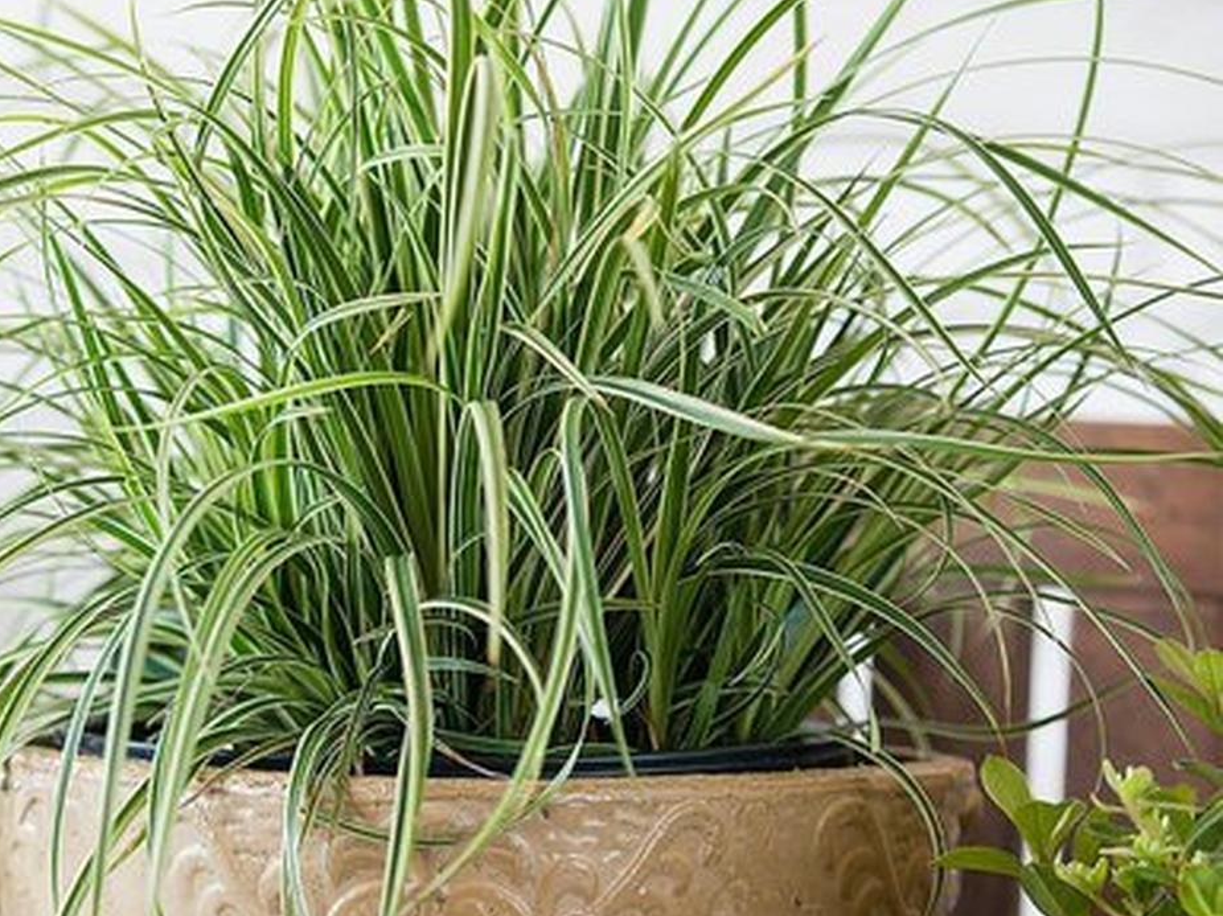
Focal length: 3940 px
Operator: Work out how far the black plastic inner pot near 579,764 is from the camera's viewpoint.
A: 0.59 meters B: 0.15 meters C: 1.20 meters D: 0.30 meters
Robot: C: 1.20 meters
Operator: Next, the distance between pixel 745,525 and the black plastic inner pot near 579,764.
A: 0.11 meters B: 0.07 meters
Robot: A: 0.11 meters
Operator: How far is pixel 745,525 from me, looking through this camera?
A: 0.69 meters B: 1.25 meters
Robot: B: 1.25 meters
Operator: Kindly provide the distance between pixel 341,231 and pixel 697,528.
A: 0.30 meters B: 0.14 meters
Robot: B: 0.14 meters
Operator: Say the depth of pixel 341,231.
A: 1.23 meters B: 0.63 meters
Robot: A: 1.23 meters
